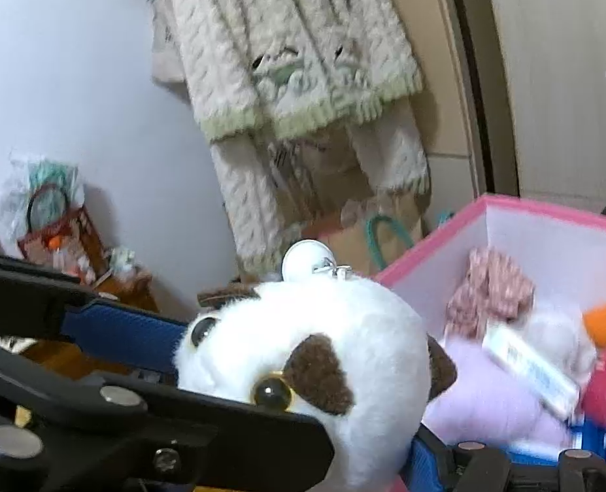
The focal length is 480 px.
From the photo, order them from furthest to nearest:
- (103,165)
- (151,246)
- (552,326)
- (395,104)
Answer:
(151,246)
(103,165)
(395,104)
(552,326)

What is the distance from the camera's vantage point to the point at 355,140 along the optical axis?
1272 mm

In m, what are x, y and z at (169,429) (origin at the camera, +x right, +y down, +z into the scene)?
(-0.023, 0.031, 0.076)

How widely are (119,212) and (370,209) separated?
30.53 inches

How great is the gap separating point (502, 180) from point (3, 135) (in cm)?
136.6

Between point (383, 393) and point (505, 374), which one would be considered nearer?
point (383, 393)

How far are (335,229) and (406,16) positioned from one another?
60.4 cm

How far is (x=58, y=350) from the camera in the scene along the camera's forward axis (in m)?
1.050

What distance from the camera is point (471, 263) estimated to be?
41.5 cm

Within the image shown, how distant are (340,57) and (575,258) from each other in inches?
32.36

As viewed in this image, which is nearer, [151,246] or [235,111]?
[235,111]

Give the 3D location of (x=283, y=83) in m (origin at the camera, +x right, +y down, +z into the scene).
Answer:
(-0.040, -0.341, 0.983)

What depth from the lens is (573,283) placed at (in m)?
0.393

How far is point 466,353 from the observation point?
32.8 cm

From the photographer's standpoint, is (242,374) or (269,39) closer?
(242,374)

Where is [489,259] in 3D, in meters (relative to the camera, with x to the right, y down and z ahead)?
(0.163, 0.009, 0.406)

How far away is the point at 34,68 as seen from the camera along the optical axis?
119.1cm

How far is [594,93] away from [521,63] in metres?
0.166

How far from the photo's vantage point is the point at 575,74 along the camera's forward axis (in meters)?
0.840

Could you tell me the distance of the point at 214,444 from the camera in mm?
82

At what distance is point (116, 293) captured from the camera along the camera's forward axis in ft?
3.654

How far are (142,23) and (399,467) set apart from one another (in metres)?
1.569

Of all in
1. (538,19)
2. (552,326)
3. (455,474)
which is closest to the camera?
(455,474)
